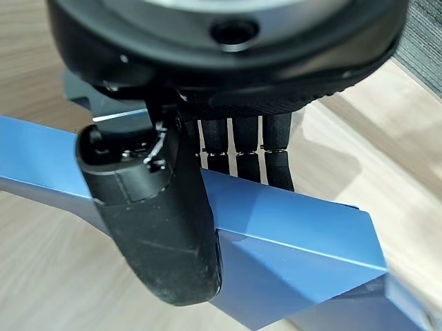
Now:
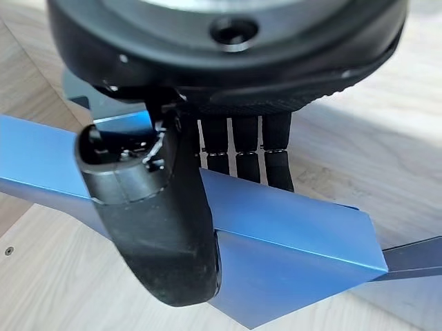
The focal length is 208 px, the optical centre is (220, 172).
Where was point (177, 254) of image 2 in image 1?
on the gripper
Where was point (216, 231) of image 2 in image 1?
on the gripper
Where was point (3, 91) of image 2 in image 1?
hidden
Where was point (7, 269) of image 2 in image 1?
out of view
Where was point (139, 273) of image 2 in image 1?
on the gripper
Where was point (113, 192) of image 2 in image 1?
on the gripper
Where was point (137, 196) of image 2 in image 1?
on the gripper
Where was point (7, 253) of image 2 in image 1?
out of view
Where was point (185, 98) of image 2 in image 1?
on the gripper
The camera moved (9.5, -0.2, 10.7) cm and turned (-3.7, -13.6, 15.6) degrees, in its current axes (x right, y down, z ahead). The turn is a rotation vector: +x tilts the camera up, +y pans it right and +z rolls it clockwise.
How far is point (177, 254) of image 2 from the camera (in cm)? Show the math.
Match in image 1: it moves with the camera, so can't triangulate
Depth by eye ≈ 6.9 cm
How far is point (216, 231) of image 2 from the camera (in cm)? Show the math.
Match in image 1: it moves with the camera, so can't triangulate
Depth by eye ≈ 9.4 cm
